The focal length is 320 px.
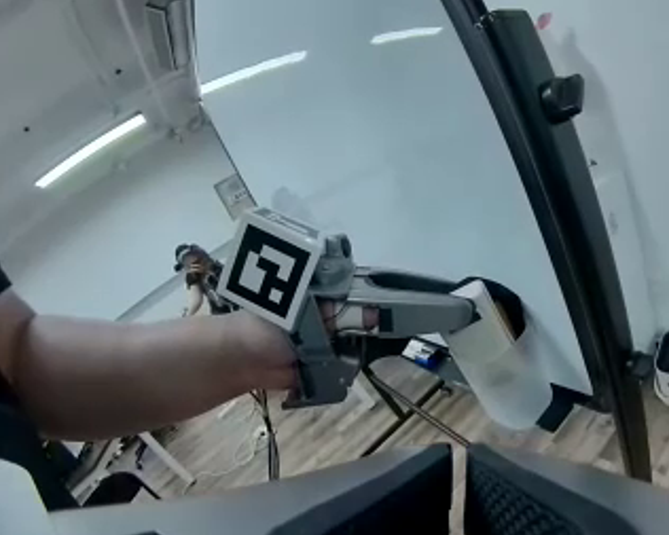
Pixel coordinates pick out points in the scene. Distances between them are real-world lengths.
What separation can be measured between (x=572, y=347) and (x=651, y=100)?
36.44 inches

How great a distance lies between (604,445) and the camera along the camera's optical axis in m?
0.745

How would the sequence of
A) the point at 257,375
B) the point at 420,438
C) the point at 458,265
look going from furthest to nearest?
1. the point at 420,438
2. the point at 458,265
3. the point at 257,375

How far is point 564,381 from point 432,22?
330mm

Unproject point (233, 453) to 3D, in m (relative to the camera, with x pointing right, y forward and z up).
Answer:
(-0.895, 2.469, -1.456)

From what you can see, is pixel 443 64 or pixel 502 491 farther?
pixel 443 64

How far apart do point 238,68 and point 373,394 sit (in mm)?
1790

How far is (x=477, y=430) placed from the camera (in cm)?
123.0

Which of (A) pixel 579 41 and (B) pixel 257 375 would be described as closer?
(B) pixel 257 375

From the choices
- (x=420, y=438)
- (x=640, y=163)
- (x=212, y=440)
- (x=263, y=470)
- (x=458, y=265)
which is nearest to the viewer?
(x=458, y=265)

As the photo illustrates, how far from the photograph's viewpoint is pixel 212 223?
4644mm

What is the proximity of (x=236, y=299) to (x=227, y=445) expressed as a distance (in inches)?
115.79

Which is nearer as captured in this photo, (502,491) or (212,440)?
(502,491)

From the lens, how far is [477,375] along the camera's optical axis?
0.858 feet

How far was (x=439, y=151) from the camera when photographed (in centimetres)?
24.5

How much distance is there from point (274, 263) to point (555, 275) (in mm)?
206

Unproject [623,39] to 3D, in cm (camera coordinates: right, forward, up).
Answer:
(72.0, 54.3, 68.3)

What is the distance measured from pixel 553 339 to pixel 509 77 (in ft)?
0.715

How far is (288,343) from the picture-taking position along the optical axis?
255mm

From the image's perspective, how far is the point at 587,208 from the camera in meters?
0.146

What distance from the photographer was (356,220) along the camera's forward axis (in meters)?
0.487

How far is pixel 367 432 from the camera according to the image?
5.659 feet

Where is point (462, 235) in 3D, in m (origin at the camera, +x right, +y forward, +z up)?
(0.114, 0.276, 0.031)
